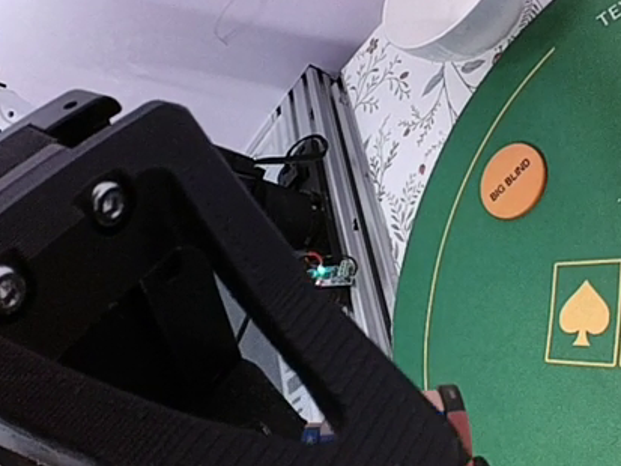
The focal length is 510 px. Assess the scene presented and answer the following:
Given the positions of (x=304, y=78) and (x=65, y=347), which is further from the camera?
(x=304, y=78)

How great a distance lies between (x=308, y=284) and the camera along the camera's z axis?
7.2 centimetres

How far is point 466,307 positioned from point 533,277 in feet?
0.169

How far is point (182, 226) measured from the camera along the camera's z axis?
8.6cm

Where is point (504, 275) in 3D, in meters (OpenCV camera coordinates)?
(0.115, 0.026, 0.291)

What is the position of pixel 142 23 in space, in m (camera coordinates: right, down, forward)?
(-0.198, -0.235, 0.534)

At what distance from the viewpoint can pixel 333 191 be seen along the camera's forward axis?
0.471m

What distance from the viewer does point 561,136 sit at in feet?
0.905

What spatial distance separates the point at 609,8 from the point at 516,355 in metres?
0.222

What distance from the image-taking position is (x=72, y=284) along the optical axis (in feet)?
0.239

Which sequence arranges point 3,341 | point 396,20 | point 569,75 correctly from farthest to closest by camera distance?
point 396,20, point 569,75, point 3,341

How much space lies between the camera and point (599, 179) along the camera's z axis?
248 millimetres

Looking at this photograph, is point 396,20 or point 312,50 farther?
point 312,50

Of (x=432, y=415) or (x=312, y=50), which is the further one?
(x=312, y=50)

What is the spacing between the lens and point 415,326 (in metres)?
0.344

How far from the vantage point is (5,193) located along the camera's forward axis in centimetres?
7.1

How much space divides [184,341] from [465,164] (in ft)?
0.883

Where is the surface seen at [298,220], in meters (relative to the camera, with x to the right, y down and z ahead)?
(-0.011, -0.011, 0.459)

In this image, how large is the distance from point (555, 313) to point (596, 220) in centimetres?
5.5

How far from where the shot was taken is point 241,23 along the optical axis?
21.65 inches

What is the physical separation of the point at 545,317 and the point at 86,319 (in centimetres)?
24.8

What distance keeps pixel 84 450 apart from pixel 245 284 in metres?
0.031

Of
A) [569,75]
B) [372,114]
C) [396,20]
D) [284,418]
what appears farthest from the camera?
[372,114]
